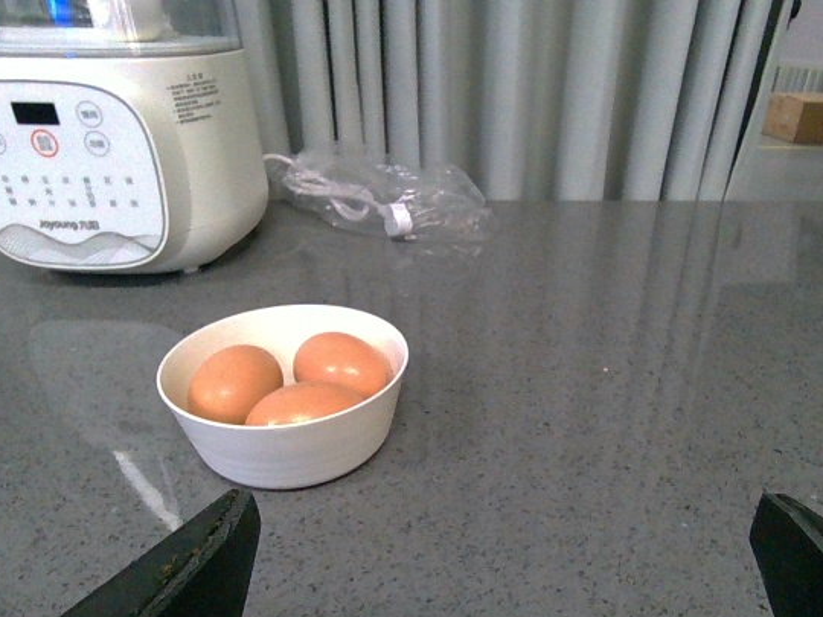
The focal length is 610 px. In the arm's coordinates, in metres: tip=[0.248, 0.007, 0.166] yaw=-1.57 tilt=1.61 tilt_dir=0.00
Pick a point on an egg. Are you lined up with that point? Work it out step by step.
Egg: at (233, 380)
Going straight down, the gripper lands: below the image
Error right in the image ≈ -0.110 m
Error up in the image ≈ 0.173 m
Image right, in the arm's axes = (cos(yaw), sin(yaw)) = (cos(-1.57), sin(-1.57)) = (0.001, -1.000)
Image up, in the arm's axes = (-sin(yaw), cos(yaw)) = (1.000, 0.001)
Move = error right * image right + error up * image up = -0.110 * (0.001, -1.000) + 0.173 * (1.000, 0.001) = (0.173, 0.110) m
Target = tip + move = (0.248, 0.007) + (0.173, 0.110) = (0.421, 0.117) m
Distance to move = sqrt(0.173^2 + 0.110^2) = 0.205 m
Lined up (within 0.02 m)? 0.205 >= 0.02, so no
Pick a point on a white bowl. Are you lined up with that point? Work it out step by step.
White bowl: at (294, 456)
Going straight down, the gripper lands: below the image
Error right in the image ≈ -0.074 m
Error up in the image ≈ 0.132 m
Image right, in the arm's axes = (cos(yaw), sin(yaw)) = (cos(-1.57), sin(-1.57)) = (0.001, -1.000)
Image up, in the arm's axes = (-sin(yaw), cos(yaw)) = (1.000, 0.001)
Move = error right * image right + error up * image up = -0.074 * (0.001, -1.000) + 0.132 * (1.000, 0.001) = (0.132, 0.074) m
Target = tip + move = (0.248, 0.007) + (0.132, 0.074) = (0.380, 0.081) m
Distance to move = sqrt(0.132^2 + 0.074^2) = 0.151 m
Lined up (within 0.02 m)? 0.151 >= 0.02, so no
